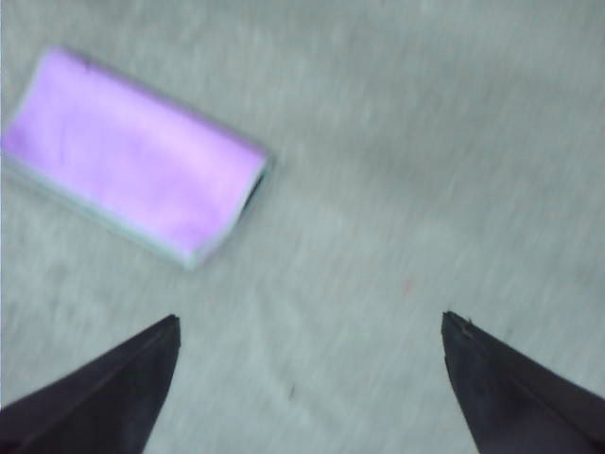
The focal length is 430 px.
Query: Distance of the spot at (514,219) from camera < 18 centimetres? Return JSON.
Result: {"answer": false}
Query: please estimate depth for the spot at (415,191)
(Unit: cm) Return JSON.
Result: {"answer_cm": 38.1}
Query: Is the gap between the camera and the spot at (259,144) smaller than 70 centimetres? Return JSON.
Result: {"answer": true}
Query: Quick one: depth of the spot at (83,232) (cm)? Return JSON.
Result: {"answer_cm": 39.1}
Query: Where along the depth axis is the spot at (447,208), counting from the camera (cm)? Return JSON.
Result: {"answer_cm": 37.8}
